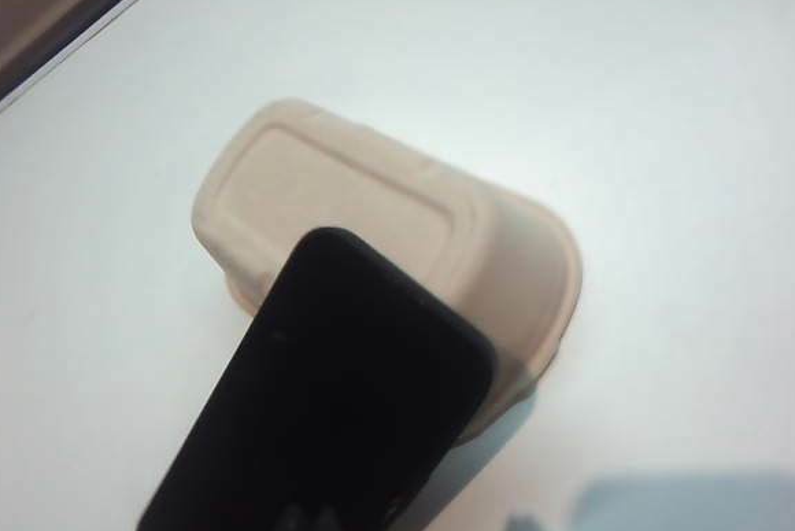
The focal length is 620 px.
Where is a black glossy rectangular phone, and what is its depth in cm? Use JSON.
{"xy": [355, 379], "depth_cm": 20.5}
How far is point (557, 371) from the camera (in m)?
0.230
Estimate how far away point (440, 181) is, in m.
0.223
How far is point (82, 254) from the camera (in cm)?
41.7
